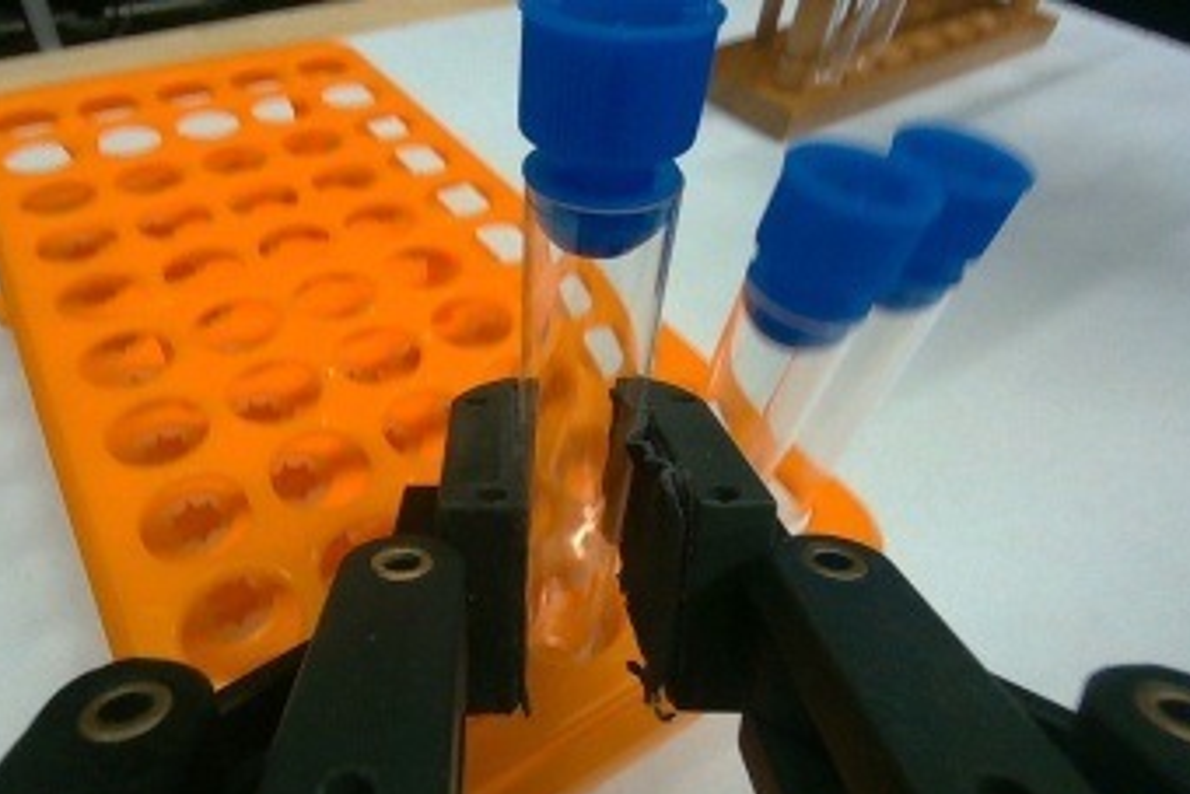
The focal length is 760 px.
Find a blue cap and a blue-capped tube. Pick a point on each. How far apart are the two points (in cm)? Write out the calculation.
Blue cap: at (978, 166), depth ≈ 8.8 cm
Blue-capped tube: at (617, 54), depth ≈ 5.7 cm
Gap across the image ≈ 4.7 cm
Depth gap = 8.8 − 5.7 = 3.1 cm
Straight-line distance = √(gap across the image² + depth gap²) = √(4.7² + 3.1²) = 5.6 cm
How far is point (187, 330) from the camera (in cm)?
16.0
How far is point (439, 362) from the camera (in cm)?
15.8
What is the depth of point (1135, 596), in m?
0.19
